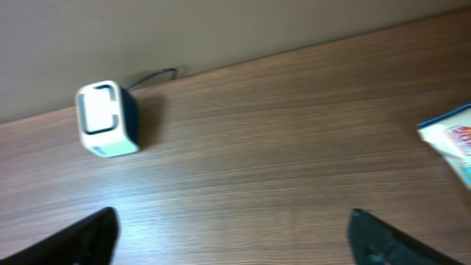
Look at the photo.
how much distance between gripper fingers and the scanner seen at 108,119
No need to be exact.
Approx. 39 centimeters.
